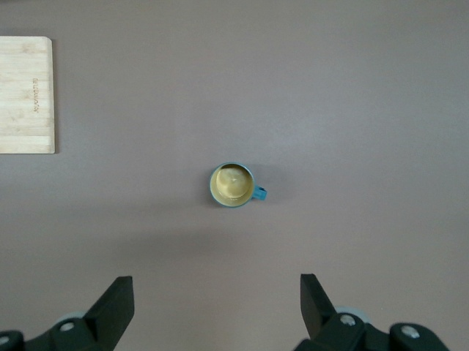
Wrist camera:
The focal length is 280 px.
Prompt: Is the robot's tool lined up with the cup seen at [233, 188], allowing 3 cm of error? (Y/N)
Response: Y

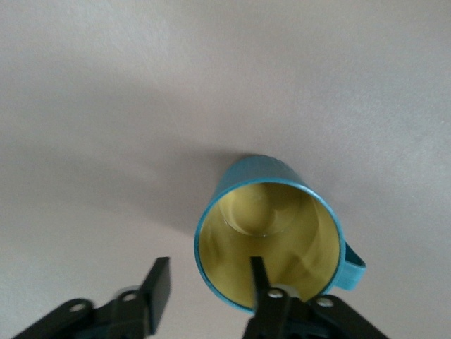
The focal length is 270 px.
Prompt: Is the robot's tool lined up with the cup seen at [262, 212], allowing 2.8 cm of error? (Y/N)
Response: N

